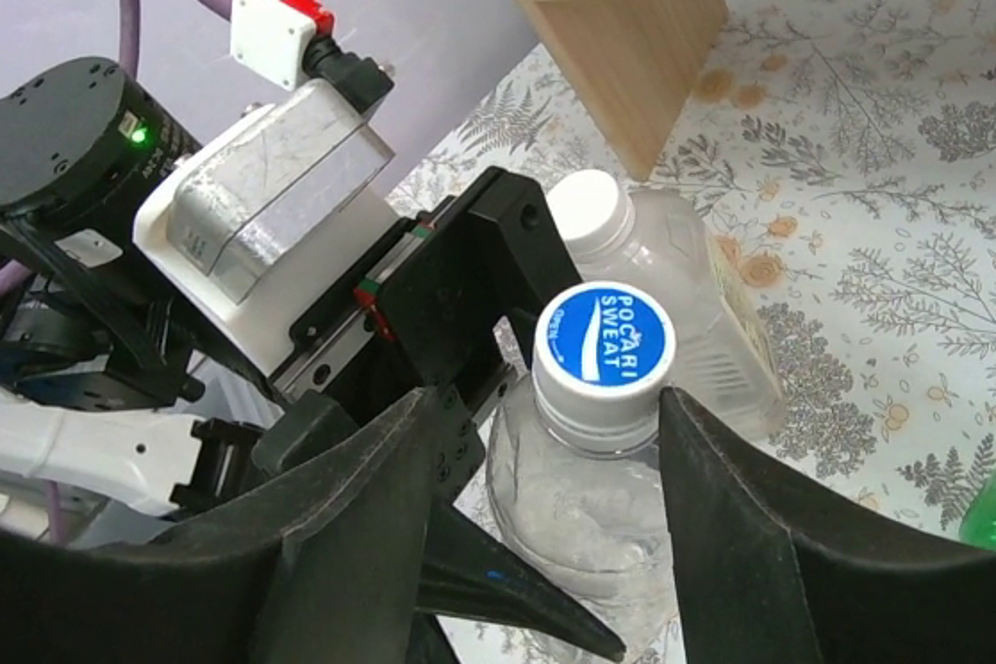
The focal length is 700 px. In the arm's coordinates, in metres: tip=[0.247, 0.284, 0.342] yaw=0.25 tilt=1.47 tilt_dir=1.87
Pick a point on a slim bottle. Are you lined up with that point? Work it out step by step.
Slim bottle: pixel (575, 463)
Going straight down, the gripper lands at: (547, 405)
Error right in the image: about -0.007 m, after correcting for the viewing angle (in raw pixels, the point is right of the landing spot)
Error up in the image: about -0.002 m
Image right, in the arm's axes = (cos(yaw), sin(yaw)) = (cos(0.25), sin(0.25)) = (0.969, 0.247)
Image up, in the arm's axes = (-sin(yaw), cos(yaw)) = (-0.247, 0.969)
Move = error right * image right + error up * image up = -0.007 * (0.969, 0.247) + (-0.002) * (-0.247, 0.969) = (-0.006, -0.004) m
New position = tip + move = (0.247, 0.284) + (-0.006, -0.004) = (0.241, 0.280) m
Length of the move = sqrt((-0.006)^2 + (-0.004)^2) = 0.007 m
Lined up (within 0.02 m)? 0.007 < 0.02, so yes
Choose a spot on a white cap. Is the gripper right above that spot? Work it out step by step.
White cap: pixel (607, 338)
Going straight down, the gripper lands at: (547, 405)
Error right in the image: about 0.017 m
Error up in the image: about 0.009 m
Image right, in the arm's axes = (cos(yaw), sin(yaw)) = (cos(0.25), sin(0.25)) = (0.969, 0.247)
Image up, in the arm's axes = (-sin(yaw), cos(yaw)) = (-0.247, 0.969)
Move = error right * image right + error up * image up = 0.017 * (0.969, 0.247) + 0.009 * (-0.247, 0.969) = (0.014, 0.013) m
New position = tip + move = (0.247, 0.284) + (0.014, 0.013) = (0.261, 0.297) m
Length of the move = sqrt(0.014^2 + 0.013^2) = 0.019 m
Lined up (within 0.02 m)? 0.019 < 0.02, so yes
